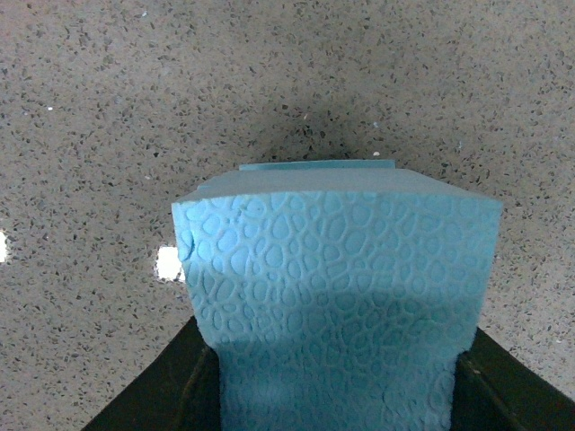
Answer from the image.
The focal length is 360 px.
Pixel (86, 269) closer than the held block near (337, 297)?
Nope.
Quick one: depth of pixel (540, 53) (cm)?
19.3 cm.
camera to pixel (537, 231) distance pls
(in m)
0.205 m.
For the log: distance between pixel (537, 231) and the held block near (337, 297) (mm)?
192 mm.
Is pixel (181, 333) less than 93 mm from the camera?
Yep.
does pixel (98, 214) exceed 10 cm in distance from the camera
Yep.
